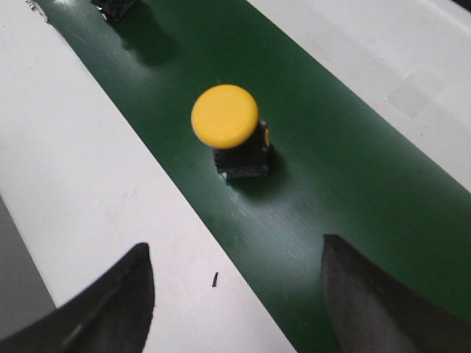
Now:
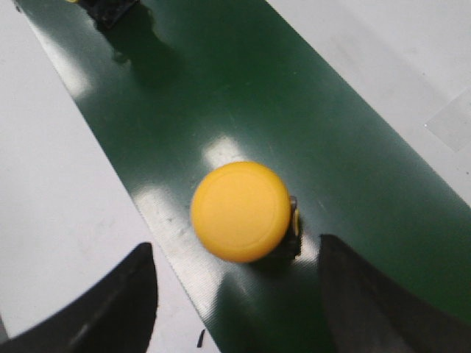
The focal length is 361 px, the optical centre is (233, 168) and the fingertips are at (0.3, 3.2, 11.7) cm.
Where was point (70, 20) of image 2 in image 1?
[86, 17]
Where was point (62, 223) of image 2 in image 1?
[92, 196]
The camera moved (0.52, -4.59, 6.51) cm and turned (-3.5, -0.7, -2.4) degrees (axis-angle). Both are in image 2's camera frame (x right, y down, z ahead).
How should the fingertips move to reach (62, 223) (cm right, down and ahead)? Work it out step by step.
In image 1: (92, 196)
Lens distortion: small
Without the rotation = (92, 196) rotated by (3.5, 0.7, 2.4) degrees = (97, 168)
Shift in y = 168 − 223 = -55 px
Pixels from centre = 168 − 168 = 0 px
Depth = (focal length × move down − pixels from centre × move ahead) ÷ shift = (361 × (-4.59) − 0 × 6.51) ÷ (-55) = (-1656.99 − 0) ÷ (-55) = -1656.99 ÷ (-55) = 30.1 cm
Right of the camera ≈ -14.1 cm
Down from the camera ≈ 4.6 cm
Offset = (right, down, depth) − fingertips = (-14.1, 4.6, 30.1) − (0.3, 3.2, 11.7) = (-14.4, 1.4, 18.4) cm
Between the fingers? no
